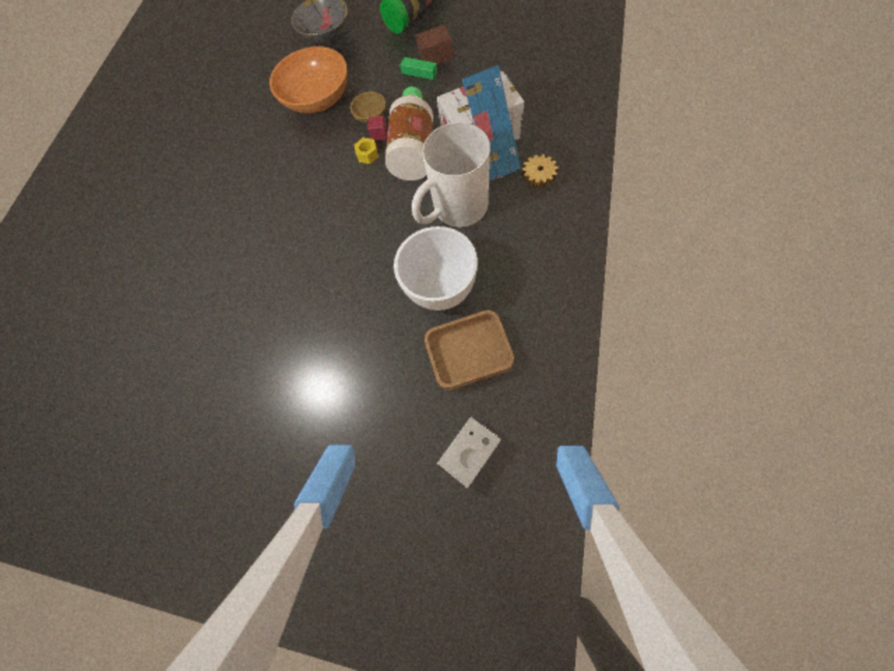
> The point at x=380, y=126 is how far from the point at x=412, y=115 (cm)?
Approx. 8 cm.
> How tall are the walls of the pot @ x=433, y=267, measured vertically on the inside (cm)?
Approx. 6 cm.
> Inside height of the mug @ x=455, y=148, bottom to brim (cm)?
Approx. 10 cm.
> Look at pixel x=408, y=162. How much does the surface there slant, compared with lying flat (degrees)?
Approx. 90 deg.
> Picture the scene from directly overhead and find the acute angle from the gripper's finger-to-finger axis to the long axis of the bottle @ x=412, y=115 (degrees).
Approx. 89 deg.
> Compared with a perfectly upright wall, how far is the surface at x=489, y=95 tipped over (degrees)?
Approx. 40 deg.
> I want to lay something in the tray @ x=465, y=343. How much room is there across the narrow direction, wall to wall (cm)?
Approx. 7 cm.
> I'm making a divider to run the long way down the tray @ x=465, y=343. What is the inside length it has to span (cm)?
Approx. 9 cm.
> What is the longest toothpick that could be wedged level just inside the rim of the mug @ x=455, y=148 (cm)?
Approx. 8 cm.
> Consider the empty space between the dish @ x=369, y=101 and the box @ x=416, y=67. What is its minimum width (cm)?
Approx. 7 cm.
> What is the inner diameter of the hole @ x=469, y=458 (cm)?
Approx. 2 cm.
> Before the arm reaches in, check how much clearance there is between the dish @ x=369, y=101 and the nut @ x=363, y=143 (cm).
Approx. 4 cm.
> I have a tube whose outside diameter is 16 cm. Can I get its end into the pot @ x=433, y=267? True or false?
False.
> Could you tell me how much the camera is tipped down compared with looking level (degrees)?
Approx. 71 deg.
